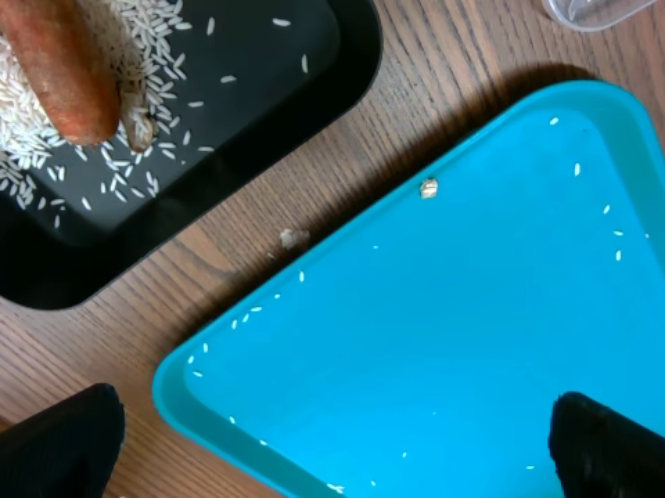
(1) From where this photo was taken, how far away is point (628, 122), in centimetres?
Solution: About 20.3 cm.
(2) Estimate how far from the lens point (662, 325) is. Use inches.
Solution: About 11.4 in.
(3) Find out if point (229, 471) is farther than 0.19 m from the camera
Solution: Yes.
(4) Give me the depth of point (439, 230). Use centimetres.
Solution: About 23.6 cm.
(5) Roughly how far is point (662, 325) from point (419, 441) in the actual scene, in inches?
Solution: About 7.1 in.
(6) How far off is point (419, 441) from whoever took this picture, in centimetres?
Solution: About 32.4 cm.
